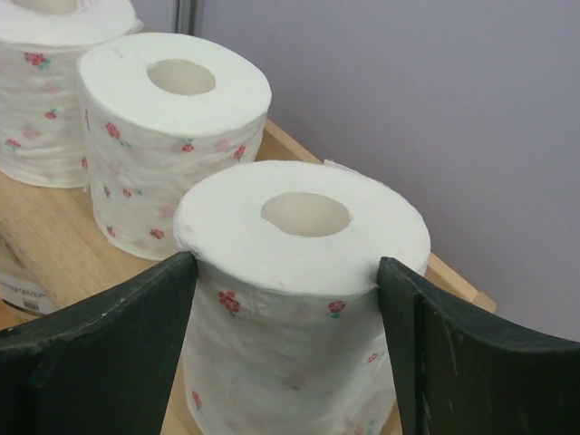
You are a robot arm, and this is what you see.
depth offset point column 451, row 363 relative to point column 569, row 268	-24 cm
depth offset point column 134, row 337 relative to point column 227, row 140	-11 cm
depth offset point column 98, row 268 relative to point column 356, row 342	11 cm
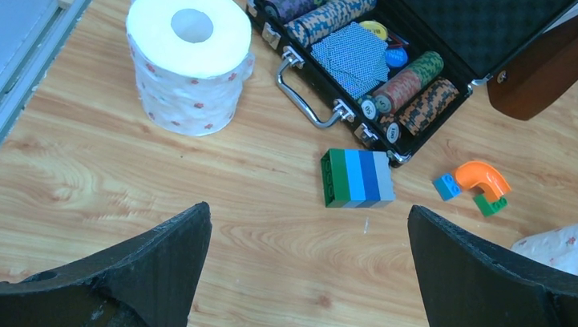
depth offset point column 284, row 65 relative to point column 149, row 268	35 cm
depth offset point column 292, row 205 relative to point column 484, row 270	32 cm
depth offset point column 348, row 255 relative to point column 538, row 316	33 cm
